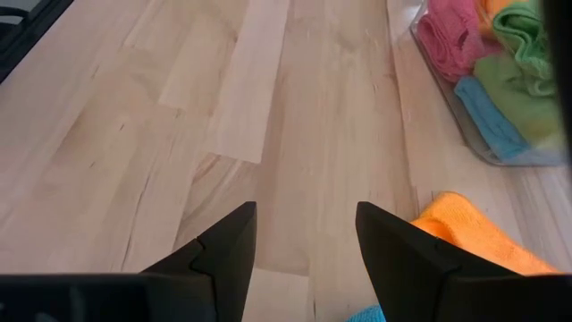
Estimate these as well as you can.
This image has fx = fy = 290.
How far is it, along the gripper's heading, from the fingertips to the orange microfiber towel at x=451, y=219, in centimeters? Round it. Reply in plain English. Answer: The orange microfiber towel at x=451, y=219 lies ahead of the gripper tips, along the gripper axis, by 11 centimeters.
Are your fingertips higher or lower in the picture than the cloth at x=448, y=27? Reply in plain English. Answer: The fingertips are lower in the picture.
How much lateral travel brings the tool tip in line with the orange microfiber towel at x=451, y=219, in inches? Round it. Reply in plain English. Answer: To be in line with the orange microfiber towel at x=451, y=219, the fingertips should slide 5 inches right.
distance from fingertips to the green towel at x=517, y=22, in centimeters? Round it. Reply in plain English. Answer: Straight-line range from the fingertips to the green towel at x=517, y=22: 30 centimeters.
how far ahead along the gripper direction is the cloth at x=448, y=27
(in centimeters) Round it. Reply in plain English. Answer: Projected onto the approach axis, the distance from the fingertips to the cloth at x=448, y=27 comes to 25 centimeters.
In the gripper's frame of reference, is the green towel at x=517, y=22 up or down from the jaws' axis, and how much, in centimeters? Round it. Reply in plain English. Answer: For the arm to point straight at the green towel at x=517, y=22, its up/down shift in the gripper's frame is 8 centimeters up.
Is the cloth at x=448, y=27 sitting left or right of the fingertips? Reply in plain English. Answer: To center on the cloth at x=448, y=27, the arm must translate right.
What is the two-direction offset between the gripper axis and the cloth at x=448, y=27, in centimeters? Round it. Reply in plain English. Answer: To center the cloth at x=448, y=27 on the tool axis, the gripper moves 17 centimeters right and 8 centimeters up.
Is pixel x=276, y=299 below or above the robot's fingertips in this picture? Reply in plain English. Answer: In the picture, pixel x=276, y=299 is below the robot's fingertips.
